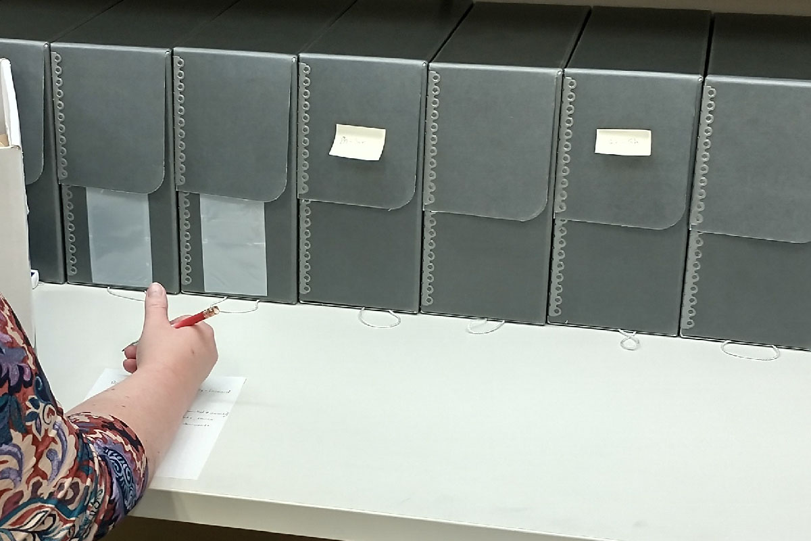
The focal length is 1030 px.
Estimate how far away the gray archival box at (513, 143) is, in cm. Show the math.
Opposite edges: (514, 4), (469, 317)
True span ≈ 37.6 cm
Span in the image = √((514 - 469)² + (317 - 4)²) = 316 px
Distance from the camera = focal length · true span / span in the image = 1030 · 37.6 / 316 = 122.6 cm
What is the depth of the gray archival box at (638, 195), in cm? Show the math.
Opposite edges: (640, 8), (607, 329)
True span ≈ 37.7 cm
Span in the image = √((640 - 607)² + (329 - 8)²) = 323 px
Distance from the camera = focal length · true span / span in the image = 1030 · 37.7 / 323 = 120.2 cm
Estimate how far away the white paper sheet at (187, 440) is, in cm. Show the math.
Opposite edges: (86, 397), (238, 397)
True span ≈ 15.9 cm
Span in the image = 238 - 86 = 152 px
Distance from the camera = focal length · true span / span in the image = 1030 · 15.9 / 152 = 107.7 cm
